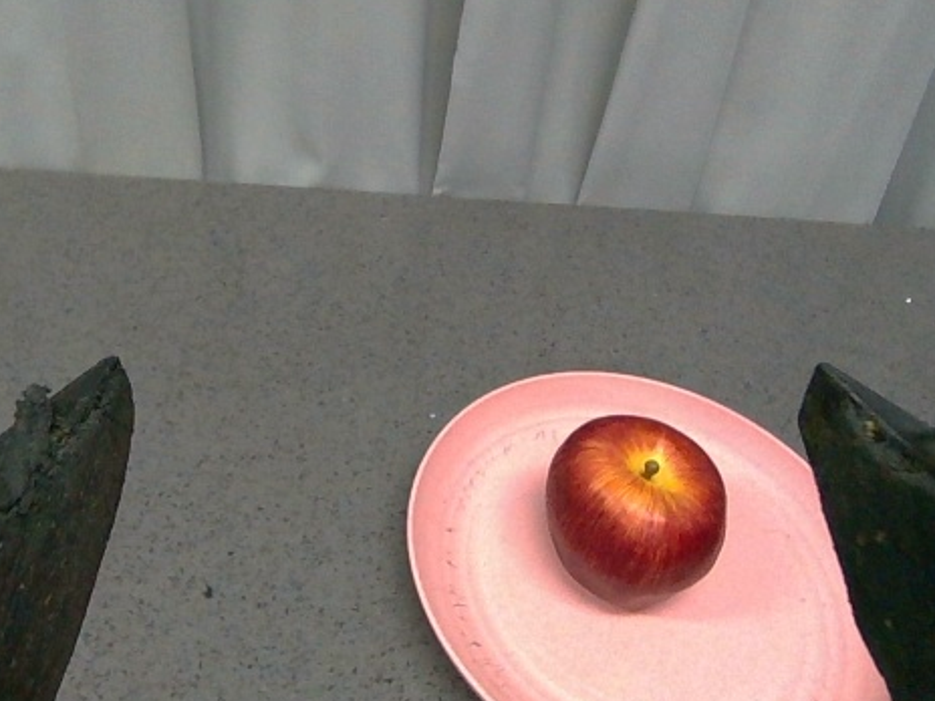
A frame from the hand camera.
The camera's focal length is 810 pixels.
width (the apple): 0.077 m.
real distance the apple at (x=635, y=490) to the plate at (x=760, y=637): 0.097 m.
